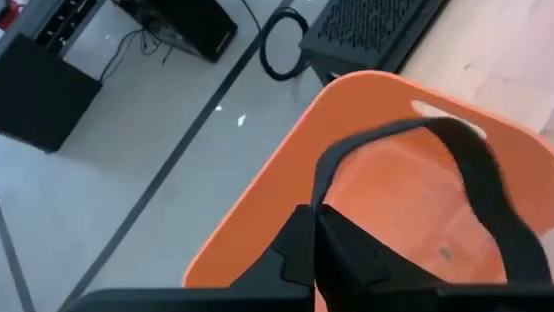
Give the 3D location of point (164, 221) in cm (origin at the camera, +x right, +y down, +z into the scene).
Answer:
(-50.9, 29.6, 146.6)

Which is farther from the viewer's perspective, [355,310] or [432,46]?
[432,46]

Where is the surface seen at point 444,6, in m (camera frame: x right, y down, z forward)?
(0.152, -0.136, 0.290)

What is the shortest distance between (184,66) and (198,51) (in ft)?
0.78

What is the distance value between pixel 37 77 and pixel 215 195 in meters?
1.41

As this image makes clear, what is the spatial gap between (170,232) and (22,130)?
1.29 meters

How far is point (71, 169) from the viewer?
198.9 cm

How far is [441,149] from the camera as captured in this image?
9.07 inches

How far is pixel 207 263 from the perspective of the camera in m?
0.22

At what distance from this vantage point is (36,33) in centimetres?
186.4

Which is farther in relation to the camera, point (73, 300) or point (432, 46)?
point (73, 300)

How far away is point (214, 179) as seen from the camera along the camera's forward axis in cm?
141.5

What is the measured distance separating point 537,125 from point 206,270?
0.822 ft

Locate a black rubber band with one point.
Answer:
[478,175]

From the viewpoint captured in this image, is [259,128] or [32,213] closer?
[259,128]

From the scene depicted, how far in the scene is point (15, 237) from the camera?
6.592 feet

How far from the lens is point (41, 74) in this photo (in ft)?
6.27

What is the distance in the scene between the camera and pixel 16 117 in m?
1.91
